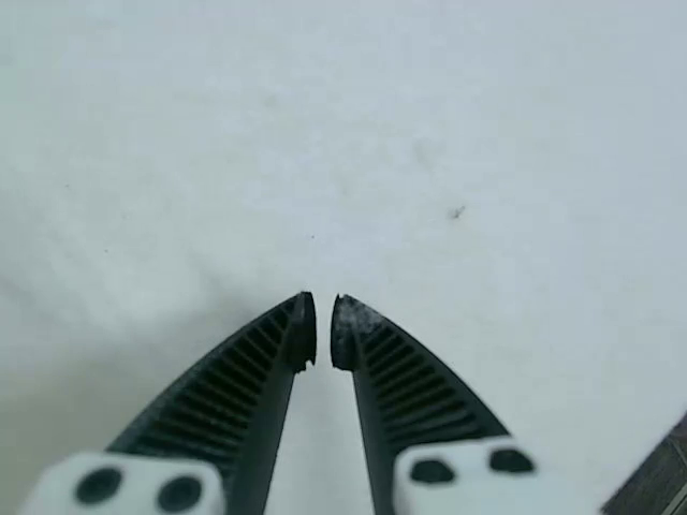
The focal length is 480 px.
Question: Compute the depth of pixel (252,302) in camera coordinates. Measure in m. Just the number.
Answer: 0.157

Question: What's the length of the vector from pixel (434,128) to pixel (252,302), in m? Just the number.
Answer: 0.091

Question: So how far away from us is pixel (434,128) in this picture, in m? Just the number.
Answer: 0.179

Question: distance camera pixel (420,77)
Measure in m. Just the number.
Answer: 0.180

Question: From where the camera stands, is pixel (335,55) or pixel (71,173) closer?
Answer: pixel (71,173)

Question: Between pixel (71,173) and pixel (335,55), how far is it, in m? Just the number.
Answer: 0.095

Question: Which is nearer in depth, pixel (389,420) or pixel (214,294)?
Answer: pixel (389,420)

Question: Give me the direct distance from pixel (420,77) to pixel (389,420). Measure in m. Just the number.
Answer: 0.134

